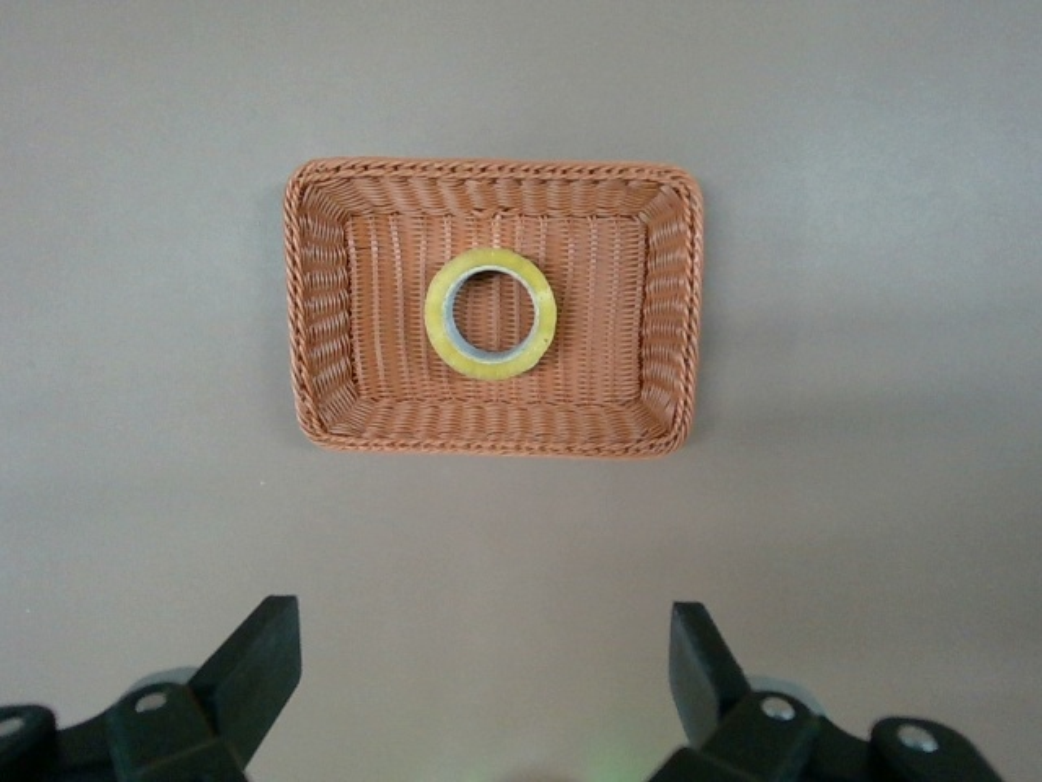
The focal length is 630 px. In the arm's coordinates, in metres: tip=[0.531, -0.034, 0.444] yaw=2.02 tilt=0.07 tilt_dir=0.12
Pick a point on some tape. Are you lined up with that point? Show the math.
Tape: pixel (476, 362)
Spot straight below the gripper: (525, 394)
Error right in the picture ~ -0.041 m
Error up in the picture ~ 0.035 m
Picture right, in the arm's axes = (cos(yaw), sin(yaw)) = (cos(2.02), sin(2.02)) = (-0.434, 0.901)
Picture up, in the arm's axes = (-sin(yaw), cos(yaw)) = (-0.901, -0.434)
Move = error right * picture right + error up * picture up = -0.041 * (-0.434, 0.901) + 0.035 * (-0.901, -0.434) = (-0.014, -0.052) m
New position = tip + move = (0.531, -0.034) + (-0.014, -0.052) = (0.517, -0.086) m
Distance to move = sqrt((-0.014)**2 + (-0.052)**2) = 0.054 m
Lined up (within 0.02 m)? 0.054 >= 0.02, so no
